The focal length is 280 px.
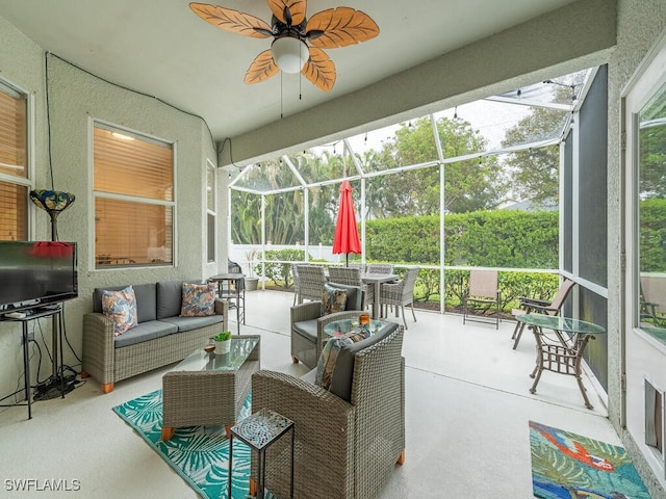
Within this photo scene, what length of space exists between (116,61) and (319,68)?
2.38 m

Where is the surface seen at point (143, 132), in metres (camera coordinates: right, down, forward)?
(-2.54, -1.56, 3.76)

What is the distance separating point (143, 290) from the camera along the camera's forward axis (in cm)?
349

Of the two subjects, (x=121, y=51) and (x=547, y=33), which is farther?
(x=121, y=51)

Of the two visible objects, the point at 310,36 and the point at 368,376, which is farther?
the point at 310,36

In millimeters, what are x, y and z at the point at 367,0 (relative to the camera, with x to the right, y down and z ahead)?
(279, -1997, 2256)

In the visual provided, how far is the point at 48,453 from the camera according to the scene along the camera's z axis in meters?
1.94

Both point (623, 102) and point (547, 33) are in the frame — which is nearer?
point (623, 102)

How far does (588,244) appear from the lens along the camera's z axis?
3.27m

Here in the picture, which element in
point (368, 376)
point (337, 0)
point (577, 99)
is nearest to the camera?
point (368, 376)

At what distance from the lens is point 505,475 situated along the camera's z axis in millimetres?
1749

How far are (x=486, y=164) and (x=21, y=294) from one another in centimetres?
683

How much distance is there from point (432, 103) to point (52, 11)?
352cm

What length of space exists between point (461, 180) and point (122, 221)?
594 centimetres

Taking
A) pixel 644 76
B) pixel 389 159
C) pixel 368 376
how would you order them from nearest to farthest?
pixel 368 376
pixel 644 76
pixel 389 159

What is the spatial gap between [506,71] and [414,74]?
922 mm

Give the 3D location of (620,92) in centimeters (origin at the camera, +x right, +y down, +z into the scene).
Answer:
(211, -115, 206)

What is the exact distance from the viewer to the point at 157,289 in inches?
143

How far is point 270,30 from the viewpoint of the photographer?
201cm

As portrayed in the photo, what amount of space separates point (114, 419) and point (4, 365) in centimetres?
121

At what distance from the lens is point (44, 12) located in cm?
238

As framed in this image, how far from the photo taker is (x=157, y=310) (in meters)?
3.57

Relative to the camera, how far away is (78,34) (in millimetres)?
2621
